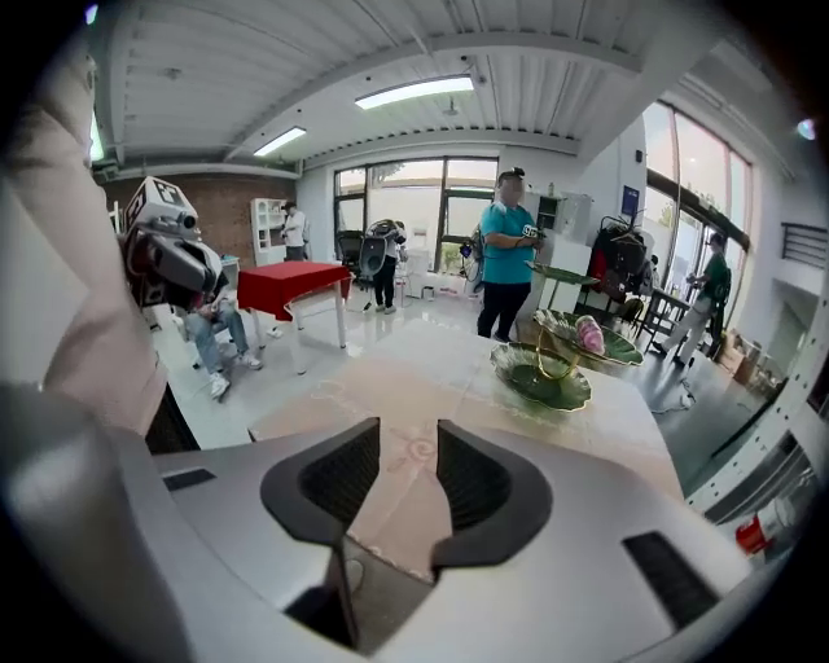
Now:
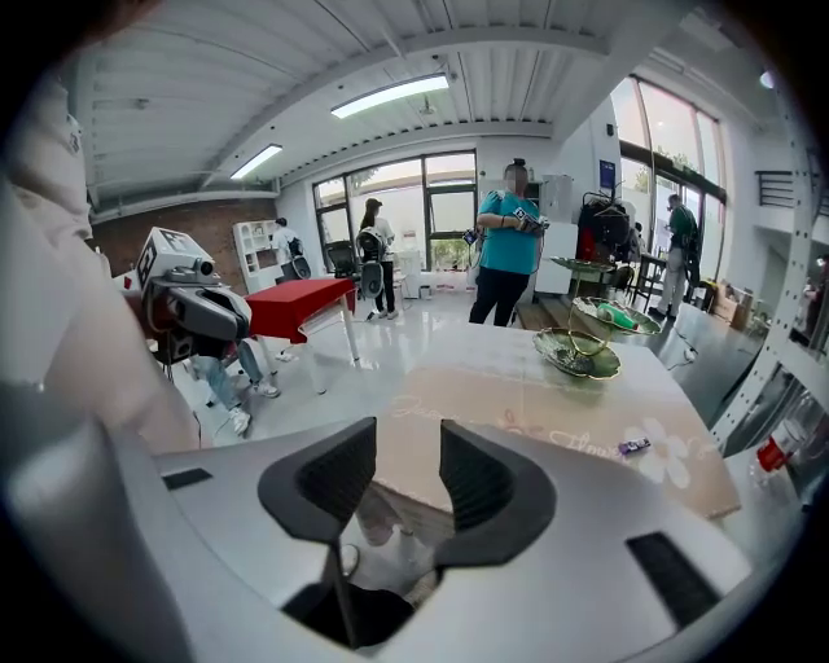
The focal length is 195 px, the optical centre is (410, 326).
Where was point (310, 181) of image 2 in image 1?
[332, 168]
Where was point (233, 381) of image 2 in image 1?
[222, 348]
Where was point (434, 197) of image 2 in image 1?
[451, 200]
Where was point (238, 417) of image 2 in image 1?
[217, 382]
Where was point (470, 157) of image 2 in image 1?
[493, 165]
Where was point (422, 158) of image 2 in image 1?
[445, 160]
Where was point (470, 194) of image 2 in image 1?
[488, 202]
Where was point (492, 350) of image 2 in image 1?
[449, 355]
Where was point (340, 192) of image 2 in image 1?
[360, 182]
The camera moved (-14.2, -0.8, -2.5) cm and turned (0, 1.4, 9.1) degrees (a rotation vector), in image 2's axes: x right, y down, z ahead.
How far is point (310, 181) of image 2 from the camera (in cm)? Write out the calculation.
In image 1: (332, 168)
Lens distortion: too large to triangulate
Depth by eye ≈ 354.6 cm
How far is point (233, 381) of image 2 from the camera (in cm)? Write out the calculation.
In image 1: (222, 348)
Lens distortion: too large to triangulate
Depth by eye ≈ 159.2 cm
